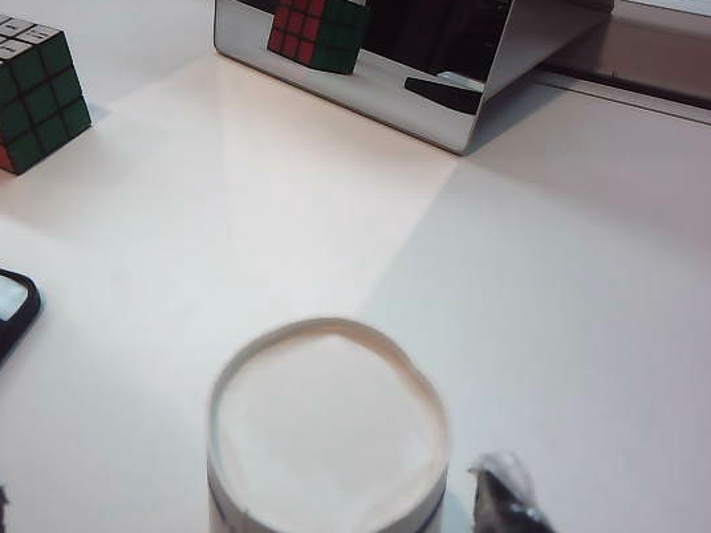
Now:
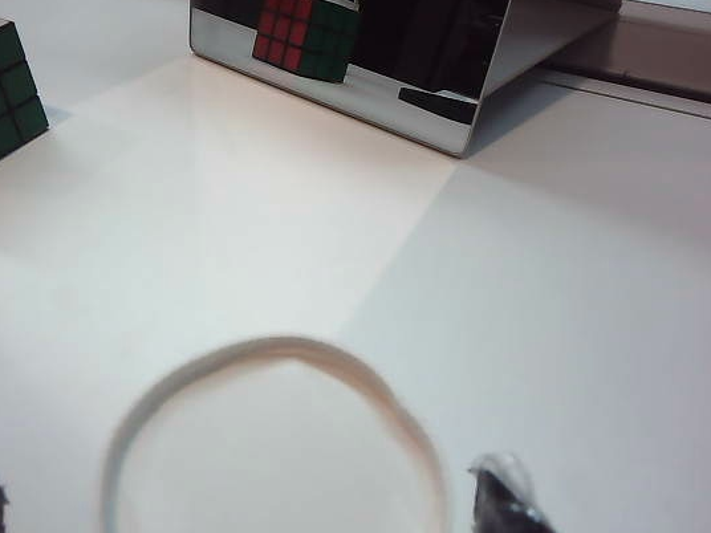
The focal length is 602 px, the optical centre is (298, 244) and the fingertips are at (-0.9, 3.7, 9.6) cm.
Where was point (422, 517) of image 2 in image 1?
[429, 444]
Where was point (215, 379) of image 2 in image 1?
[279, 351]
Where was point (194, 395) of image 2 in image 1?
[263, 364]
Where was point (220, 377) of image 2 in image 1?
[281, 348]
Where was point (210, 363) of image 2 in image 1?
[272, 338]
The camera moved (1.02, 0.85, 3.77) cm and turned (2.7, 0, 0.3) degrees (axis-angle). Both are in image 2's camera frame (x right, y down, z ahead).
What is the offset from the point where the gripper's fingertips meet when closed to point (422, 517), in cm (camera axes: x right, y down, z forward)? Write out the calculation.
Match in image 1: (429, 444)
Lens distortion: small
With the camera's turn undone = (429, 444) rotated by (-2.7, 0, -0.3) degrees = (432, 475)
Shift in y = 475 - 517 = -42 px
Pixels from centre = 475 - 244 = 231 px
Depth = (focal length * move down - pixels from centre * move ahead) / shift = (602 * 0.85 - 231 * 3.77) / (-42) = (511.7 - 870.87) / (-42) = -359.17 / (-42) = 8.6 cm
Right of the camera = (x - centre x) * depth / focal length = (422 - 298) * 8.6 / 602 = 1.8 cm
Down from the camera = (y - centre y) * depth / focal length = (517 - 244) * 8.6 / 602 = 3.9 cm
Offset = (right, down, depth) - fingertips = (1.8, 3.9, 8.6) - (-0.9, 3.7, 9.6) = (2.7, 0.2, -1.0) cm
Would the fingertips close on that exact spot? maybe
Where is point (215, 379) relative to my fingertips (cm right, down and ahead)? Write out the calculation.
Match in image 1: (279, 351)
Lens distortion: small
With the camera's turn undone = (279, 351) rotated by (-2.7, 0, -0.3) degrees = (279, 381)
Shift in x = 279 - 215 = 64 px
Pixels from centre = 279 - 298 = -19 px
Depth = (focal length * move right - pixels from centre * move ahead) / shift = (602 * 1.02 - (-19) * 3.77) / 64 = (614.04 - (-71.63)) / 64 = 685.67 / 64 = 10.7 cm
Right of the camera = (x - centre x) * depth / focal length = (215 - 298) * 10.7 / 602 = -1.5 cm
Down from the camera = (y - centre y) * depth / focal length = (379 - 244) * 10.7 / 602 = 2.4 cm
Offset = (right, down, depth) - fingertips = (-1.5, 2.4, 10.7) - (-0.9, 3.7, 9.6) = (-0.6, -1.3, 1.1) cm
Would the fingertips close on that exact spot? no
